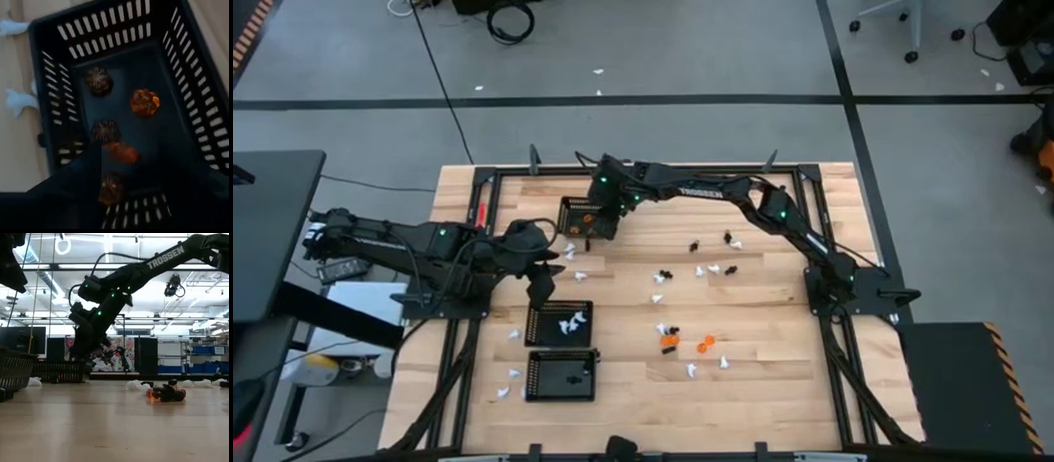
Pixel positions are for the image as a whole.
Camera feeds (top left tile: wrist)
camera depth of the black basket located at <203, 95> (centimetres):
13.9
the black basket located at <203, 95> offset above or below gripper aim (wrist camera) (centimetres; positive means up):
+1.9
the black basket located at <203, 95> horizontal offset from tool tip (centimetres; positive means right):
+5.3
